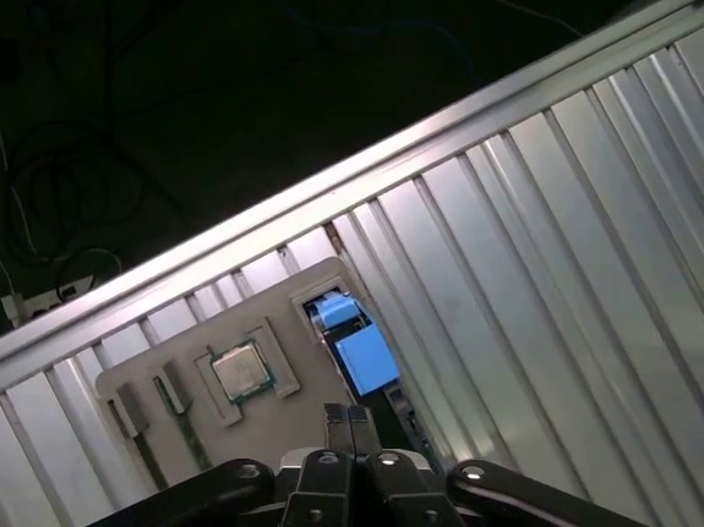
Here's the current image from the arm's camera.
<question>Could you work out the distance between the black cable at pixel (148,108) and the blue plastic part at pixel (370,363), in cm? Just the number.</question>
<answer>113.9</answer>
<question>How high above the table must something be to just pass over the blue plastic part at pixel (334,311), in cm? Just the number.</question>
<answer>16.4</answer>
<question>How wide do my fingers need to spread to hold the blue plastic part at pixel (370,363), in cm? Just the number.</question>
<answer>2.0</answer>
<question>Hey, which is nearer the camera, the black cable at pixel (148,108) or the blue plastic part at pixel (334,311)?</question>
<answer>blue plastic part</answer>
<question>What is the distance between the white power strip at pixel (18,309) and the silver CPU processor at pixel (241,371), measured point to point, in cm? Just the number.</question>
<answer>102.1</answer>
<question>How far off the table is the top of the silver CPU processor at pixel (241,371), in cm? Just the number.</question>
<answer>2.0</answer>
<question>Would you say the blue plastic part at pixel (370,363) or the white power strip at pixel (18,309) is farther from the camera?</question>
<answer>white power strip</answer>
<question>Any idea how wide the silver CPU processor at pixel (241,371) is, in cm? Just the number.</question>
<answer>3.3</answer>
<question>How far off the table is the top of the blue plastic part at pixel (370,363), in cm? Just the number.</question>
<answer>16.1</answer>
